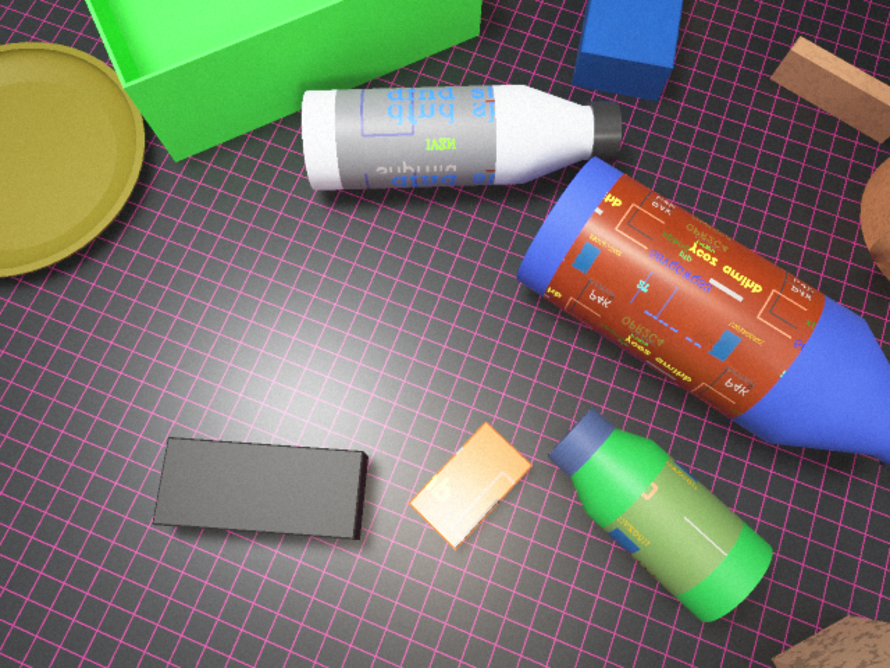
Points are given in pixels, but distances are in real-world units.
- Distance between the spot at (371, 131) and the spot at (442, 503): 17.2 cm
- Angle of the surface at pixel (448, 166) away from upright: 23 degrees
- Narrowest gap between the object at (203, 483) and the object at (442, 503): 2.1 cm
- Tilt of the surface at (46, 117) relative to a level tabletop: 0 degrees
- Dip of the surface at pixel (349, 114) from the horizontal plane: 3 degrees
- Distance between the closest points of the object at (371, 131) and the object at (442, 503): 11.7 cm
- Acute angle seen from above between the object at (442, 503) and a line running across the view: 46 degrees
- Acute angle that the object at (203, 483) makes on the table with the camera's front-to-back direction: 87 degrees
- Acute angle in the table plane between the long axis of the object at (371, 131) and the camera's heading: 87 degrees
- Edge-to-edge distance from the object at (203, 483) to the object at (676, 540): 8.0 cm
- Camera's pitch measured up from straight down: 16 degrees
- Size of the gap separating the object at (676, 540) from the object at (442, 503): 0.9 cm
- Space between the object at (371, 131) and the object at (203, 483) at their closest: 12.6 cm
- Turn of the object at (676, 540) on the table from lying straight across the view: 44 degrees
